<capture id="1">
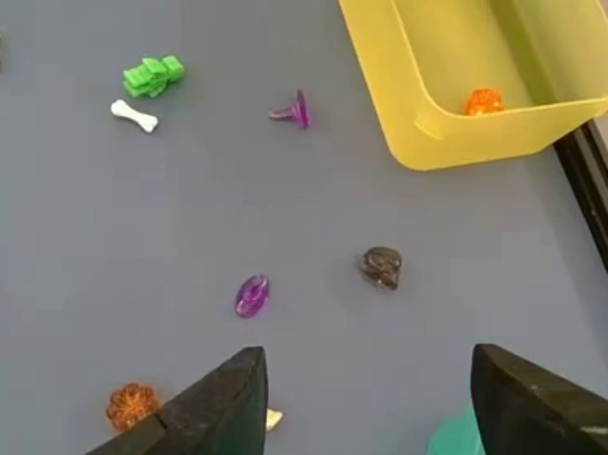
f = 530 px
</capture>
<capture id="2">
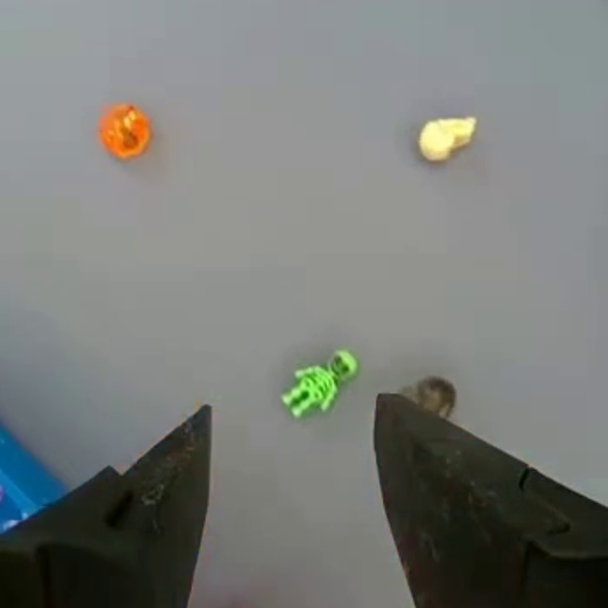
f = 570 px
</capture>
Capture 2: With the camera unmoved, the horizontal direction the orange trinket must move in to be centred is right.
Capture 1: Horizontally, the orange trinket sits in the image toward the right.
